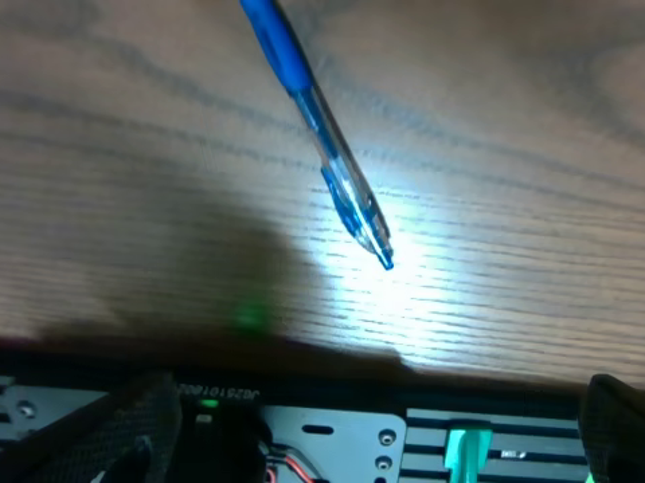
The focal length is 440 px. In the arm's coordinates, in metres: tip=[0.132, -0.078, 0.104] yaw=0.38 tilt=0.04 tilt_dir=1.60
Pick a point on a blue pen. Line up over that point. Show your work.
Blue pen: at (355, 203)
Spot straight below the gripper: (370, 219)
Error right in the image: about -0.007 m
Error up in the image: about 0.008 m
Image right, in the arm's axes = (cos(yaw), sin(yaw)) = (cos(0.38), sin(0.38)) = (0.929, 0.371)
Image up, in the arm's axes = (-sin(yaw), cos(yaw)) = (-0.371, 0.929)
Move = error right * image right + error up * image up = -0.007 * (0.929, 0.371) + 0.008 * (-0.371, 0.929) = (-0.009, 0.005) m
Goal = tip + move = (0.132, -0.078) + (-0.009, 0.005) = (0.123, -0.073) m
Distance to move = sqrt((-0.009)^2 + 0.005^2) = 0.010 m
Lined up to begin with (within 0.02 m)? 0.010 < 0.02, so yes
